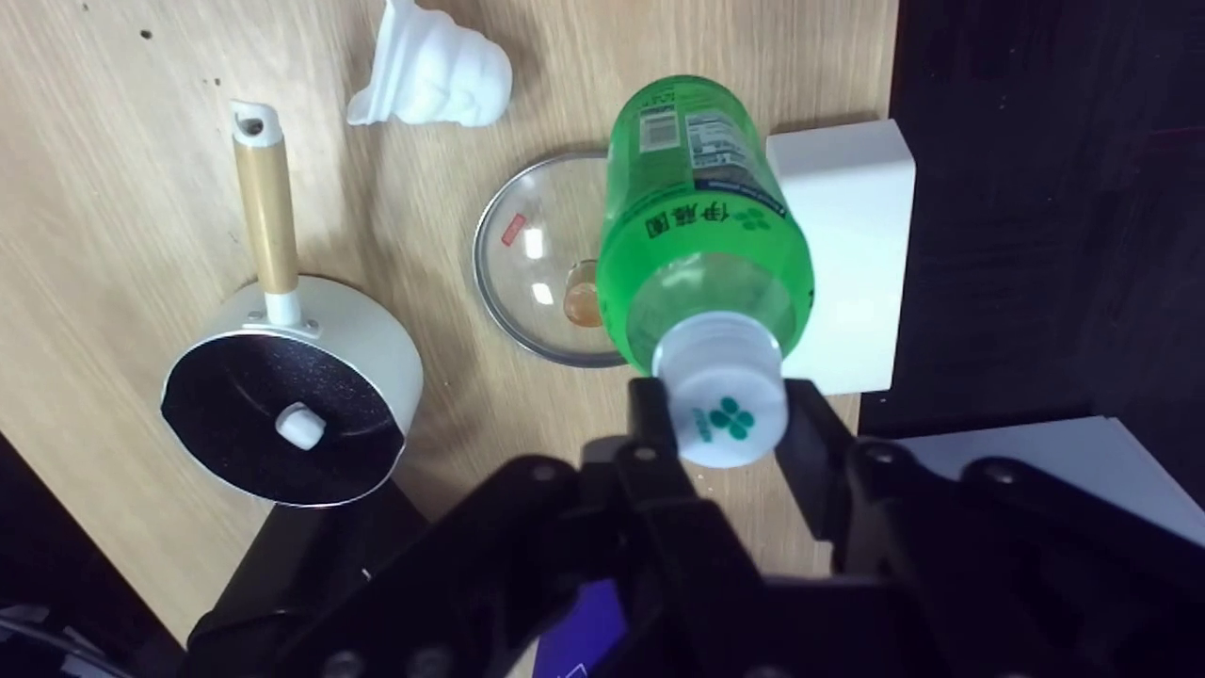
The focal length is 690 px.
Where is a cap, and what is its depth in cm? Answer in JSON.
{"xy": [717, 356], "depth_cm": 16.1}
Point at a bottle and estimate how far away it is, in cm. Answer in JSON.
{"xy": [704, 260], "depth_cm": 18.3}
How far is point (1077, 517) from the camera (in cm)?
10.8
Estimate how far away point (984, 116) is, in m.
1.206
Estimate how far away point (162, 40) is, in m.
0.425
